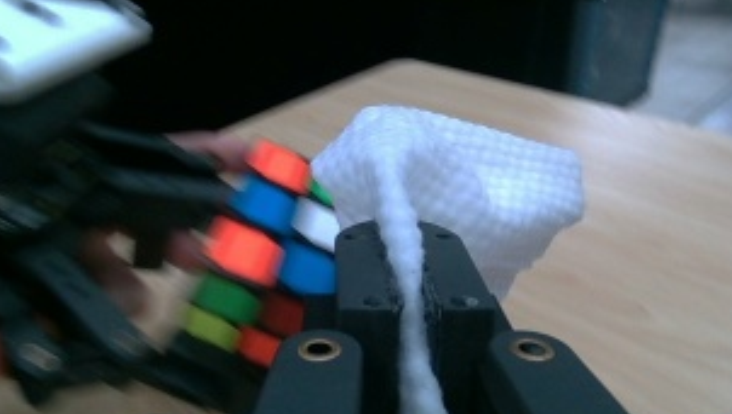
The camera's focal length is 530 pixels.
How far is point (x=287, y=272) from me, looking through this camera? In cm, please. Answer: Around 17.4 centimetres.
I'd like the distance from the camera to point (x=432, y=255). In cm, please. Answer: Around 9.4 centimetres.
whether the wipe at (x=444, y=187) is farther from the viewer than point (x=638, y=400) Answer: No.
Between point (x=224, y=180) and point (x=42, y=119), which is nearer the lens? Answer: Point (x=42, y=119).
Judging from the image, how far is point (x=500, y=257) from the cube at (x=262, y=250)? In cm, please. Answer: Around 7.4 centimetres.
How much distance lies between point (x=638, y=400) and the wipe at (x=444, y=187), point to point? In cm, please. Answer: Around 17.6 centimetres.
